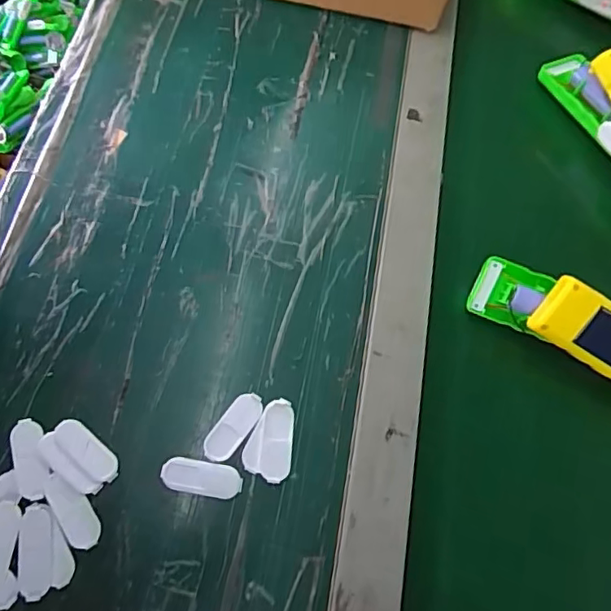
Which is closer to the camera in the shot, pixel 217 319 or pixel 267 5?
pixel 217 319

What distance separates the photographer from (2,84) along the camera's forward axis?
1.172m

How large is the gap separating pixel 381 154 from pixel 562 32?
0.268 meters

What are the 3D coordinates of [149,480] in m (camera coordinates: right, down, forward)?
(-0.100, 0.111, 0.334)

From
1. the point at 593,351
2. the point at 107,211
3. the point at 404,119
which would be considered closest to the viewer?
the point at 593,351

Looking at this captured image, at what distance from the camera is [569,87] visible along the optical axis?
49.2 centimetres

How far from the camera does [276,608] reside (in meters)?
0.316

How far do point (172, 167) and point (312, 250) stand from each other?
0.444ft

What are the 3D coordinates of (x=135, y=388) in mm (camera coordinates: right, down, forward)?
(-116, 57, 357)

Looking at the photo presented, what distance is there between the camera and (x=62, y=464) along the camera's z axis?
32.7 centimetres

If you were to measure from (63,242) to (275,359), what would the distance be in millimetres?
186

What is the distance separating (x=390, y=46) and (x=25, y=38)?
3.784 feet

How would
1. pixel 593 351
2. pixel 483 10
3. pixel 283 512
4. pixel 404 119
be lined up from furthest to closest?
pixel 483 10, pixel 404 119, pixel 593 351, pixel 283 512

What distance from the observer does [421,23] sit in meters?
0.506

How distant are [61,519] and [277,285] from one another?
8.31 inches

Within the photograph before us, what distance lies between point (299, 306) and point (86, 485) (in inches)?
7.33

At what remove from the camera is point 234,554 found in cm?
32.5

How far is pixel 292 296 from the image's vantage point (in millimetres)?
395

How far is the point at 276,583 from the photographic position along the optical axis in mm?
322

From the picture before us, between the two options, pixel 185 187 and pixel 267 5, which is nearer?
pixel 185 187

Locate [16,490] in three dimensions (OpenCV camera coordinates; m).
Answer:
(-0.180, 0.115, 0.318)

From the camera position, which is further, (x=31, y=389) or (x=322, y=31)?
(x=322, y=31)

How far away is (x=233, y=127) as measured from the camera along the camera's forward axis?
1.477ft
